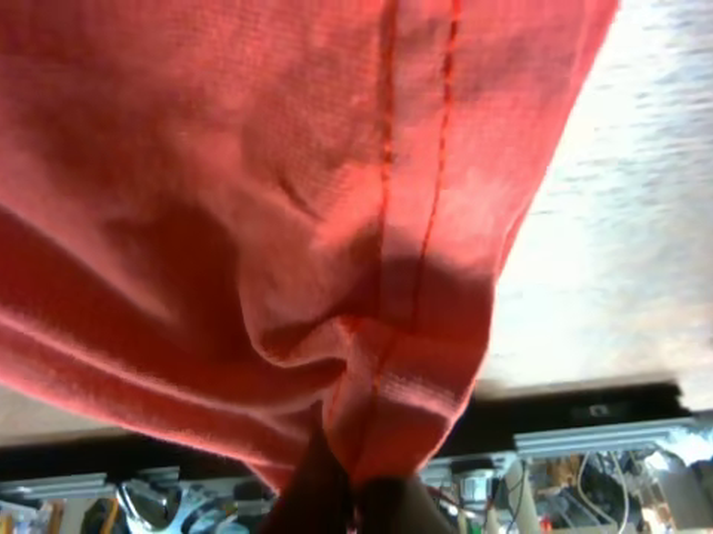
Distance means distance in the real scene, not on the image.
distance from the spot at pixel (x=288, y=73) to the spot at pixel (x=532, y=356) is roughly 19.1cm
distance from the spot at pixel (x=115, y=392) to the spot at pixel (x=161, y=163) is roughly 8.0cm
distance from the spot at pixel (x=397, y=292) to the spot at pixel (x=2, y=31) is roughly 9.2cm
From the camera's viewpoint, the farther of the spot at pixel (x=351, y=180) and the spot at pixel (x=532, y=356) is the spot at pixel (x=532, y=356).
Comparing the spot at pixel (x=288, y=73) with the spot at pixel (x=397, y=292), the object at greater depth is the spot at pixel (x=397, y=292).
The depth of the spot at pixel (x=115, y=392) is 14.8cm.
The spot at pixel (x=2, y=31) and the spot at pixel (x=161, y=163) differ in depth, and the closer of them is the spot at pixel (x=2, y=31).
